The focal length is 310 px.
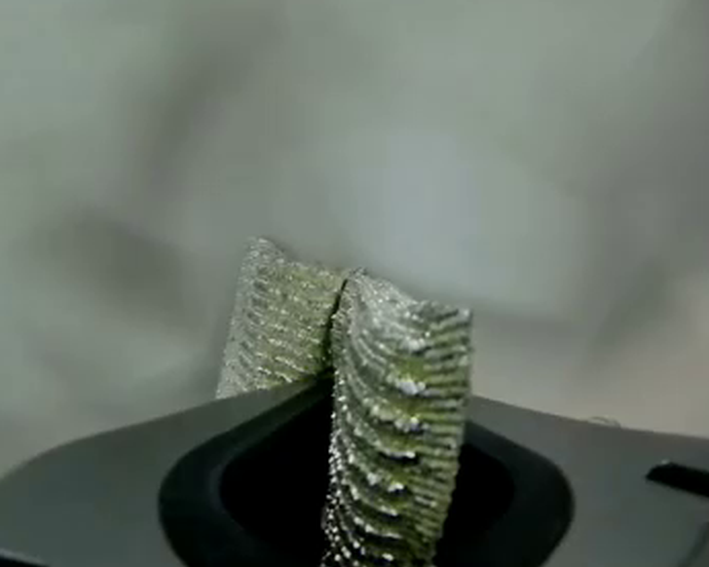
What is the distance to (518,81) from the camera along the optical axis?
97 millimetres

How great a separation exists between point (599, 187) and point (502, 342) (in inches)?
3.12

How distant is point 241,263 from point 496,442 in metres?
0.103

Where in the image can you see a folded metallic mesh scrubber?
(399, 385)

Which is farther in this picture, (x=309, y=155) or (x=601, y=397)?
(x=601, y=397)

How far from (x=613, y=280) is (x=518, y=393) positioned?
0.069 meters

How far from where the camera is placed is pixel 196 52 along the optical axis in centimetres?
8.9

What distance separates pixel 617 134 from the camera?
10.1cm

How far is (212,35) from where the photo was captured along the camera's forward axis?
0.291 feet

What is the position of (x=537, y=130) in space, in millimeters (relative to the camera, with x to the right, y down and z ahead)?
(74, -59, 103)

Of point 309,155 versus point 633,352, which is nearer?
point 309,155

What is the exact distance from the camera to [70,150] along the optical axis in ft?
0.321

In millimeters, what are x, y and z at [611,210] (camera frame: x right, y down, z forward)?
(113, -28, 111)

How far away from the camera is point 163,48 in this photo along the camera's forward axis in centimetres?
8.6

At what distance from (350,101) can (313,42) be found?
0.092 ft

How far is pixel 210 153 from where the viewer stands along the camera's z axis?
0.102 meters

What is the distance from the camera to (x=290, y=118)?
0.101 m

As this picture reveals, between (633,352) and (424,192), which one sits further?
(633,352)
